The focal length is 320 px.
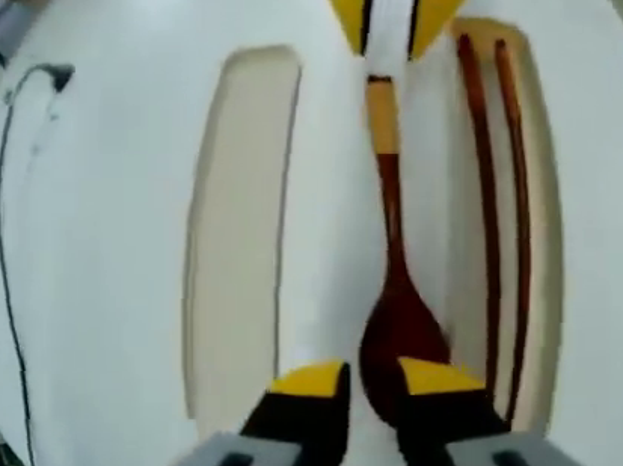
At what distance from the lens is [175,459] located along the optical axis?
15.4 centimetres

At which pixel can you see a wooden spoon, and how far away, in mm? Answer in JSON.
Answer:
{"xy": [392, 272], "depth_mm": 141}

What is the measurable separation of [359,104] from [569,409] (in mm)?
213

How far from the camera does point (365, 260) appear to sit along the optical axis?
0.151 meters

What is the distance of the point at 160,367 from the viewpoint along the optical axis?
166 millimetres

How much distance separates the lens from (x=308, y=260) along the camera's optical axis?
15.7 cm

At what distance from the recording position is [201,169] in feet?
0.597

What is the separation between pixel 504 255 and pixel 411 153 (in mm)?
72

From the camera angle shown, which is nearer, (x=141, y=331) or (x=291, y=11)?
(x=141, y=331)

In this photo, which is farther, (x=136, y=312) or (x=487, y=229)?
(x=136, y=312)

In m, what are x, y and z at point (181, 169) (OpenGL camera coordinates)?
(-0.084, 0.039, -0.186)

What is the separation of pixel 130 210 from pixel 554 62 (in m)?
0.307

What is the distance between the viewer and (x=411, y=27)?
114 mm

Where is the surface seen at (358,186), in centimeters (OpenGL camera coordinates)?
(2.4, 2.4, -15.8)

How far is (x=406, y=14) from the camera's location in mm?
174

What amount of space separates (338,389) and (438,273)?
80 millimetres

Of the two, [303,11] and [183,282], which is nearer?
[183,282]

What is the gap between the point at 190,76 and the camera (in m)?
0.202
